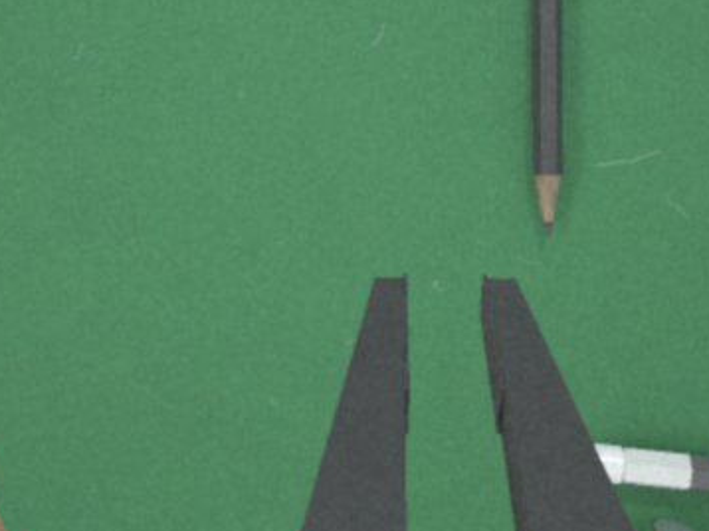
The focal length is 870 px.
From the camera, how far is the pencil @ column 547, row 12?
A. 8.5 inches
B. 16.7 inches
A
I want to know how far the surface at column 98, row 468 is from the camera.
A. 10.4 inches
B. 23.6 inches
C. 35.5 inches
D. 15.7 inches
A
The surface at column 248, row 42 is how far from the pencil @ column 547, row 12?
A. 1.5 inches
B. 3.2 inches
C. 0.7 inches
B
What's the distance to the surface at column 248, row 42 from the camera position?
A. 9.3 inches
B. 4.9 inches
A
